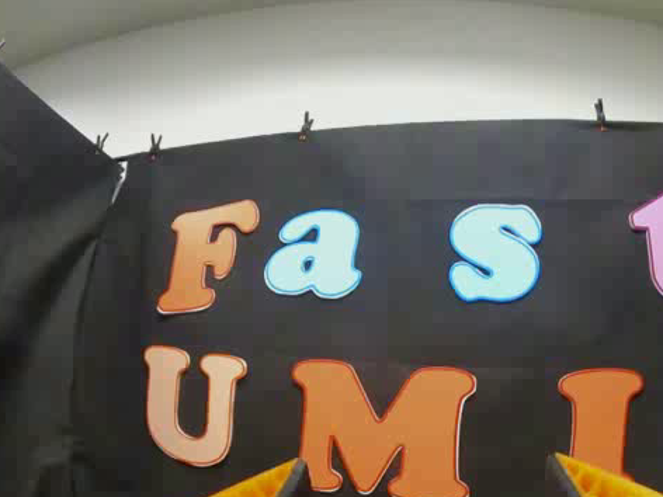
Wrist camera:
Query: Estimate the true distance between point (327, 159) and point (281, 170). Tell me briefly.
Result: 0.14 m
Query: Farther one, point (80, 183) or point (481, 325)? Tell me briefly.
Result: I'd go with point (80, 183).
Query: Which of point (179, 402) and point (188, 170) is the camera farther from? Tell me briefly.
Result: Point (188, 170) is farther.
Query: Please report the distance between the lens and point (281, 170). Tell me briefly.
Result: Close to 1.26 m.
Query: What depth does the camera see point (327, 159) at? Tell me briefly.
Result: Roughly 1.22 m from the viewpoint.
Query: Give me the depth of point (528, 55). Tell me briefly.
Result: Approximately 1.99 m.
